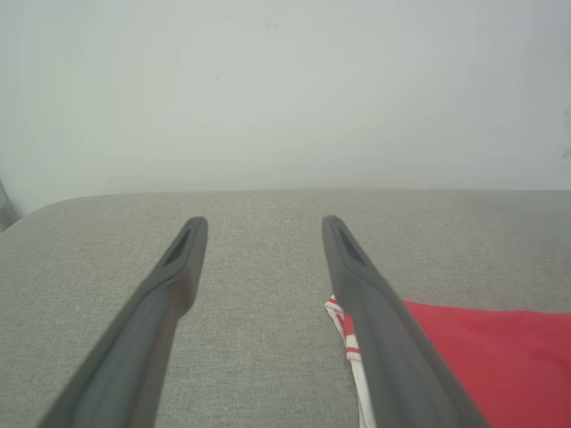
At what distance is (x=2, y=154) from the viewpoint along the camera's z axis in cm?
64.5

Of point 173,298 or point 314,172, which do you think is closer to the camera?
point 173,298

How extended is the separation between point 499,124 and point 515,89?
78mm

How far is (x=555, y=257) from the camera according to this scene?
352 millimetres

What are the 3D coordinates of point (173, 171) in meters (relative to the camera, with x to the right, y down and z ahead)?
(-0.269, -0.103, 0.689)

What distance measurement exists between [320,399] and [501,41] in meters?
0.732

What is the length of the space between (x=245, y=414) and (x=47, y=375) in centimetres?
15.7

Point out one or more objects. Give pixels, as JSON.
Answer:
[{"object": "garment", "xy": [514, 362]}]

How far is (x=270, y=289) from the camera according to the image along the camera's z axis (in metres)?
0.297

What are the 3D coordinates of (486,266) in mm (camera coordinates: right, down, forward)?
(229, 59, 335)

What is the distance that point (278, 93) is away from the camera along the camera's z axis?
0.604 m

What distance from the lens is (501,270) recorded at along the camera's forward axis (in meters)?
0.329

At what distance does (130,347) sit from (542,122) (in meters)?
0.908

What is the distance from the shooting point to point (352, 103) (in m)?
0.624

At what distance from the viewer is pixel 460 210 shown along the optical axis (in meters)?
0.450

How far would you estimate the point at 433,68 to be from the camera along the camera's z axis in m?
0.595

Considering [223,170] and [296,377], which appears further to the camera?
[223,170]

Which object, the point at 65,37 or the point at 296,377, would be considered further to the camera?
the point at 65,37
